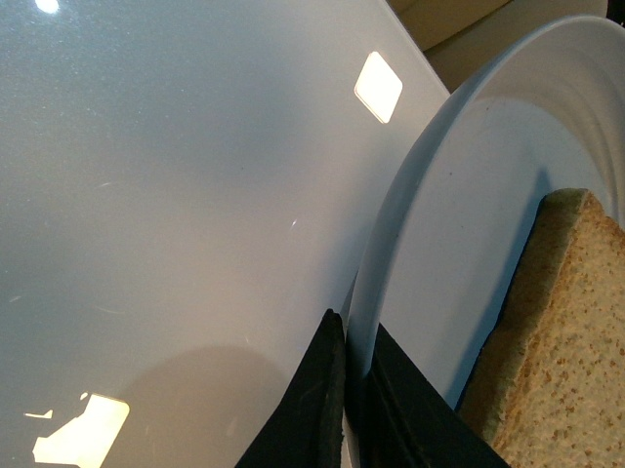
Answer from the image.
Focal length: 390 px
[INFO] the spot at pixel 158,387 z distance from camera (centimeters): 32.0
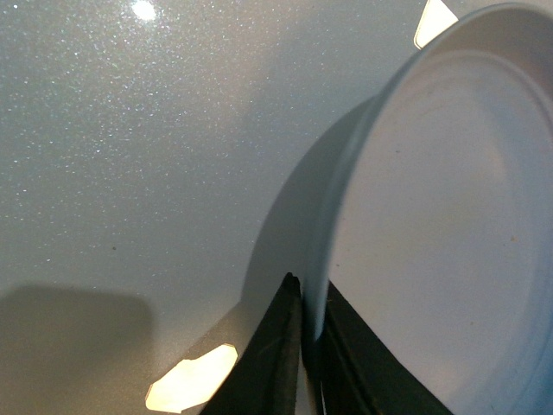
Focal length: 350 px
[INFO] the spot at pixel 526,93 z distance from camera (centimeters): 15.1
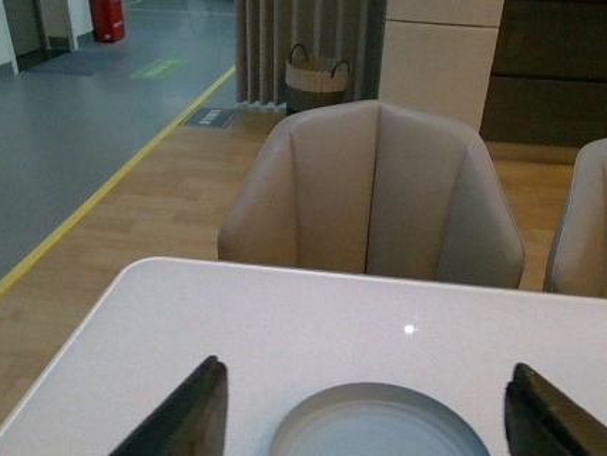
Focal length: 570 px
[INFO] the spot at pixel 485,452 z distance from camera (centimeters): 49.6
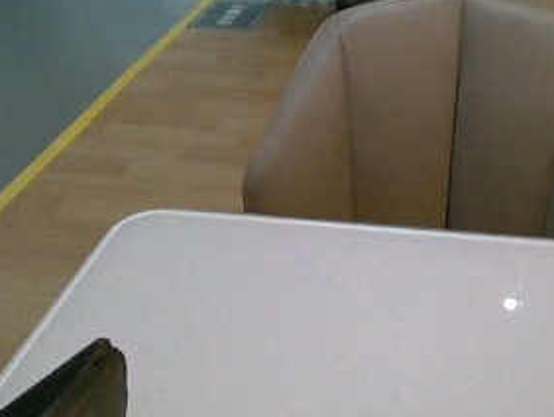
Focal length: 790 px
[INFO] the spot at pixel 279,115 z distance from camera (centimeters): 89.4
